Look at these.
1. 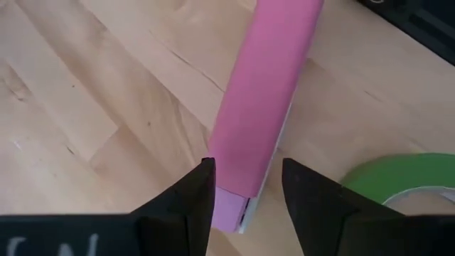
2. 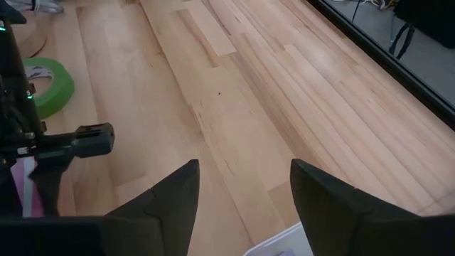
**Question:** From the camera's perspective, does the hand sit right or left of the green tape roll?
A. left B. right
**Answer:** B.

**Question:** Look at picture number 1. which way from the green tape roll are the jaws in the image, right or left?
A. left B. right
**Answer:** A.

